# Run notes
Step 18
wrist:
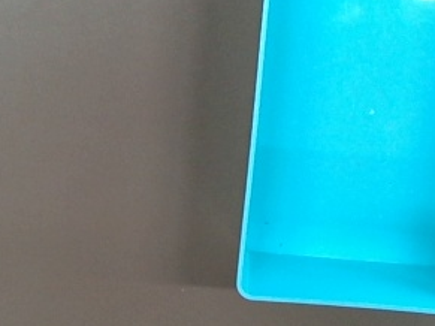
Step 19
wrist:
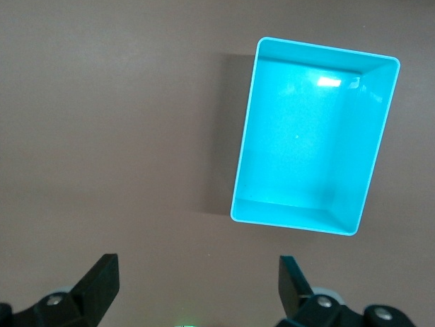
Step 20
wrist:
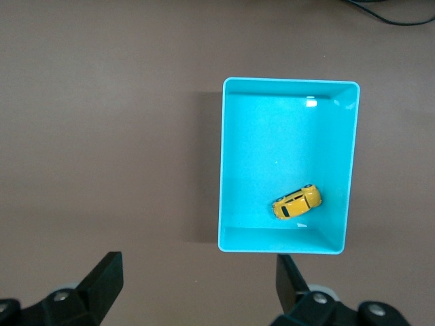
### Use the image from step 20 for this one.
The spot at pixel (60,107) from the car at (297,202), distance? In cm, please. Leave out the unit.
54.3

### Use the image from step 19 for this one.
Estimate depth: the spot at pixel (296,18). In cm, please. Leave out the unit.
52.6

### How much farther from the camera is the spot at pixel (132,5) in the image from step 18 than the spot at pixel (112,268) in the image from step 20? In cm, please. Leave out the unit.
41.9

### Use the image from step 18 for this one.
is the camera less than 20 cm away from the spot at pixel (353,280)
No

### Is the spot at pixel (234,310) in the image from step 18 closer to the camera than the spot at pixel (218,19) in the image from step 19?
No

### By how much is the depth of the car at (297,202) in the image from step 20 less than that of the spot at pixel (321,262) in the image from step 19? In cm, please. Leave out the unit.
8.5

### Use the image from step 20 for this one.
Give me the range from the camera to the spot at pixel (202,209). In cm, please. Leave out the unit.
59.1

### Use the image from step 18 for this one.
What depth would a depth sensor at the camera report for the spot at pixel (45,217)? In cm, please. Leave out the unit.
58.9

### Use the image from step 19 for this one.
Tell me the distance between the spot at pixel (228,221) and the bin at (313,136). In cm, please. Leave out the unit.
26.0

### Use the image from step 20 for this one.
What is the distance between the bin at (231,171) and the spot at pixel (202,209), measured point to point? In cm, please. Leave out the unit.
10.7

